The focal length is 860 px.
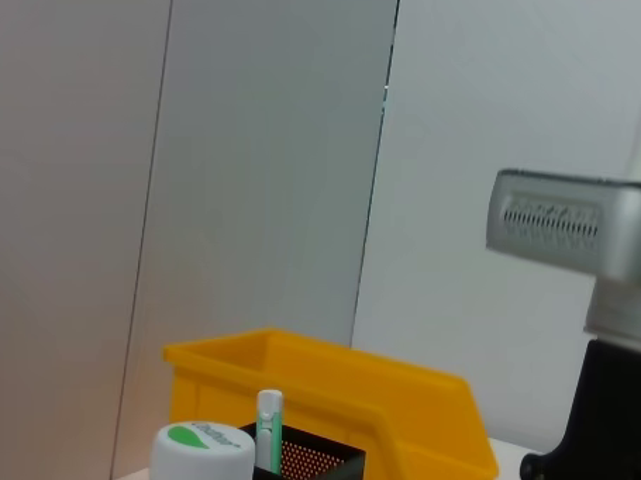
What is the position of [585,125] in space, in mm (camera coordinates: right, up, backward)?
(281, 121, -911)

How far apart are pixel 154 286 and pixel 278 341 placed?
0.385 feet

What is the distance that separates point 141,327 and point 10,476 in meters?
0.144

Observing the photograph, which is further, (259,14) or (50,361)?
(259,14)

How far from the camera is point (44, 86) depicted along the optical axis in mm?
546

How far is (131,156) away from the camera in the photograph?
629mm

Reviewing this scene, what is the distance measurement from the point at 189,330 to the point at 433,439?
0.223m

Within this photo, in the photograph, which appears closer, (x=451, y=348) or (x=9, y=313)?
(x=9, y=313)

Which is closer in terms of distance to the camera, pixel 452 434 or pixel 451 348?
pixel 452 434

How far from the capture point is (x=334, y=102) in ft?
2.901

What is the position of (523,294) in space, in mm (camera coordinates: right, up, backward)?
(222, -60, -947)

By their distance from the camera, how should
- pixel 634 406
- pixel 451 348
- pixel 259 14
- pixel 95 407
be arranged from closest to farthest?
pixel 634 406 → pixel 95 407 → pixel 259 14 → pixel 451 348

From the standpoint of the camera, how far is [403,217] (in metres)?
0.992

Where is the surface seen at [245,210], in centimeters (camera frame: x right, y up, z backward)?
(-6.8, 2.7, -77.4)

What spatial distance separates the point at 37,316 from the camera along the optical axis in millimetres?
579

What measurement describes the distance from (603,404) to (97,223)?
1.184 ft

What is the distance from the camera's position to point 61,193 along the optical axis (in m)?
0.576

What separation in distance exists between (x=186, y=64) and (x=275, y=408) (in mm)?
310

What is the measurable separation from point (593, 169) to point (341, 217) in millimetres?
272

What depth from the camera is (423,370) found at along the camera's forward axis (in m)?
0.665

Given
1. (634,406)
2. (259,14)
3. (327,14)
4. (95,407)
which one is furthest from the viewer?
(327,14)

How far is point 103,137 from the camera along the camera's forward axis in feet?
1.970

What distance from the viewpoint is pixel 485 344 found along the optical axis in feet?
3.168
